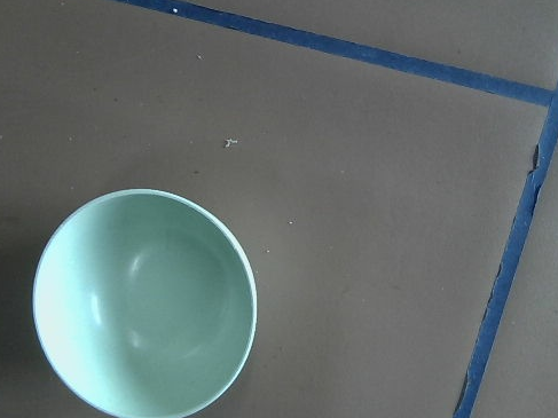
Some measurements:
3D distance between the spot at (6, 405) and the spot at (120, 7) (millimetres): 292
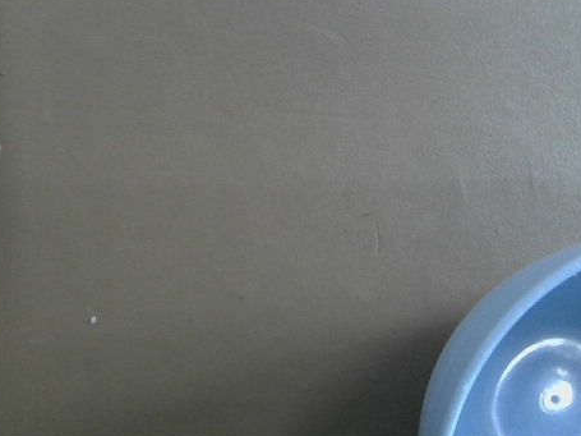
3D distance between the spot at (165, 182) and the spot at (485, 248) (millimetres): 113
